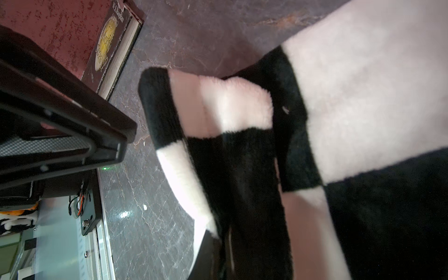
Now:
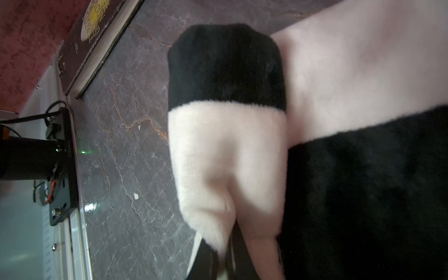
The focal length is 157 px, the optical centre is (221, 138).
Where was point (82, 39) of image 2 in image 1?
[96, 69]
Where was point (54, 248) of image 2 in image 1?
[86, 255]
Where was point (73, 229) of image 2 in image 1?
[100, 238]
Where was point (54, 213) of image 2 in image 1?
[83, 225]
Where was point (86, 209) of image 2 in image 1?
[108, 220]
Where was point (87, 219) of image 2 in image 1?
[109, 229]
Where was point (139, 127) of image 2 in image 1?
[144, 143]
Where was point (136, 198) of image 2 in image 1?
[145, 209]
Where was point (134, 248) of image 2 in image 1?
[146, 255]
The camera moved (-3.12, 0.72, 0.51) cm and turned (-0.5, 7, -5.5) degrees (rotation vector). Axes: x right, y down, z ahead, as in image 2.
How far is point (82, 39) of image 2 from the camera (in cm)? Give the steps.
Same point in image 1: (96, 69)
Lens distortion: small, but non-square pixels can throw off triangulation
Estimated depth: about 29.9 cm
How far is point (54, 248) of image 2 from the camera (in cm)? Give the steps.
Same point in image 1: (86, 255)
Lens distortion: small, but non-square pixels can throw off triangulation
Estimated depth: about 25.0 cm
